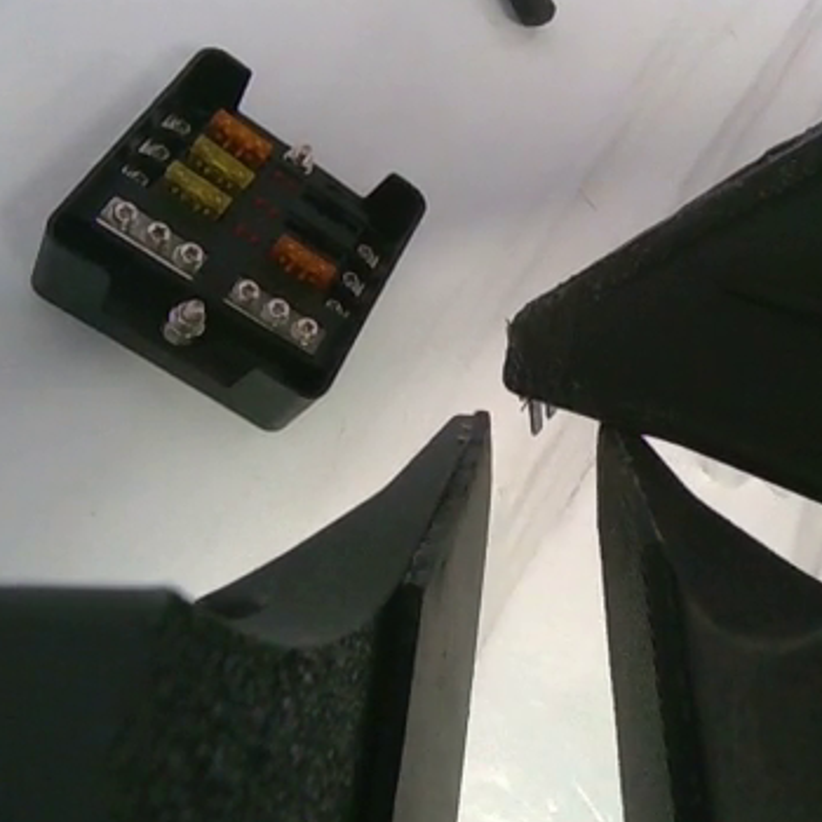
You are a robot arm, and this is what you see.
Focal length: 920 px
Prompt: Would the fuse box make it through a 3.9 cm-wide passage?
Options: No | Yes
Response: No

